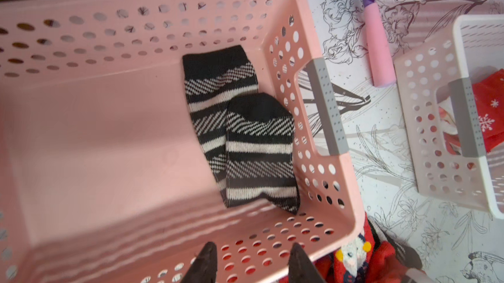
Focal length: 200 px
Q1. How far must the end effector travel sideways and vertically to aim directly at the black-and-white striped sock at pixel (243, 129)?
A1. 1.1 centimetres left, 0.3 centimetres up

